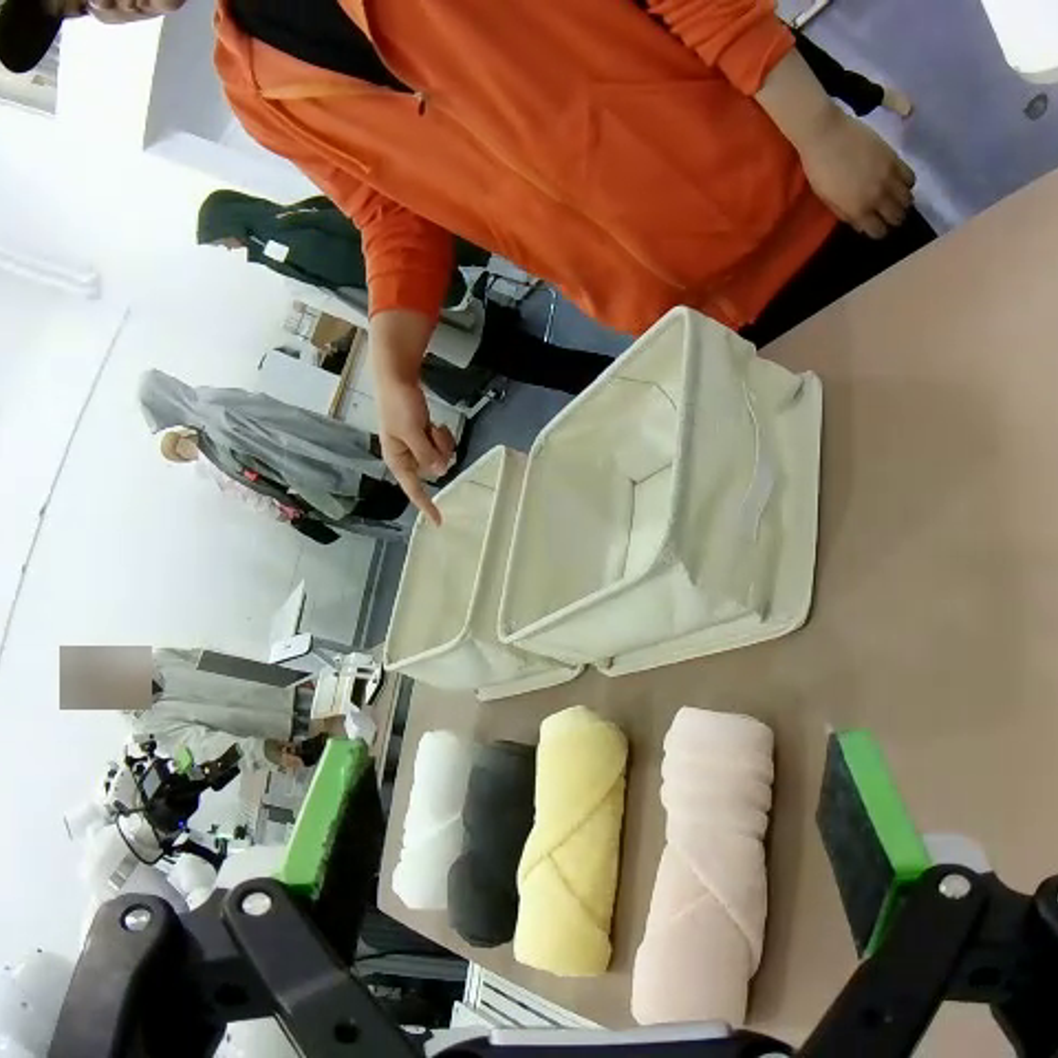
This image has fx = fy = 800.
**Question:** I'm about to grab the yellow towel at pixel 567,871. How wide is it? Reply in plain English.
**Answer:** The true width of the yellow towel at pixel 567,871 is 0.072 m.

**Question:** Need the farther of the dark grey towel at pixel 499,803 and the yellow towel at pixel 567,871 from the camera. Reply in plain English.
**Answer:** Of the dark grey towel at pixel 499,803 and the yellow towel at pixel 567,871, the camera is farther from the dark grey towel.

**Question:** Between the white towel at pixel 441,759 and the pale pink towel at pixel 699,948, which is nearer the lens? Reply in plain English.
**Answer:** From the camera's viewpoint, the closer of the pale pink towel at pixel 699,948 and the white towel at pixel 441,759 is the pale pink towel.

